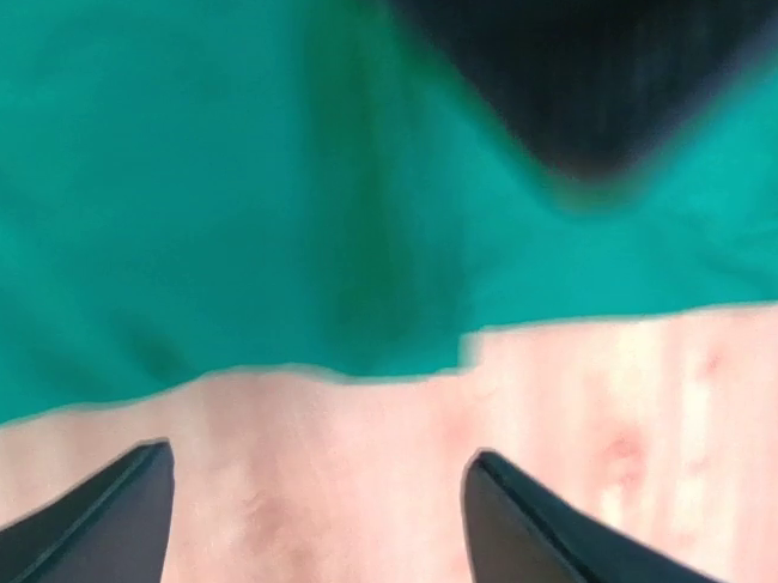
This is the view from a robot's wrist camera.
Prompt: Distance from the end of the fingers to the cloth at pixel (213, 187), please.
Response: 10.4 centimeters

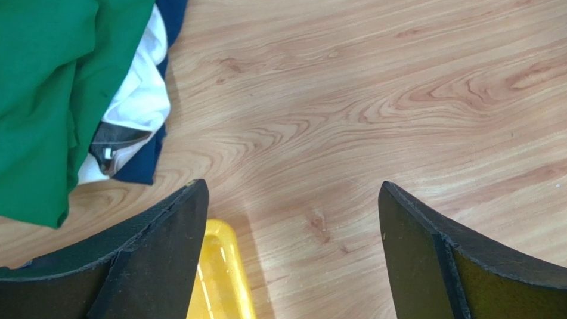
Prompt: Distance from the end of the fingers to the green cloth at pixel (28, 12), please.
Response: 22.1 centimeters

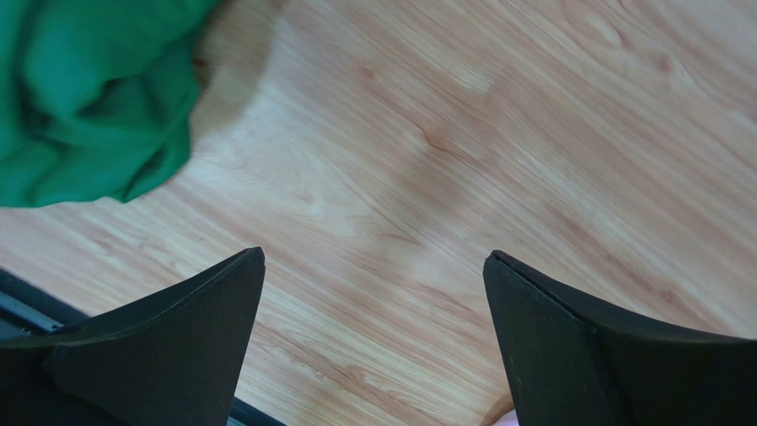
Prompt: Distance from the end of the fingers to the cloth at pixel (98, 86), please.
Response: 16.5 centimeters

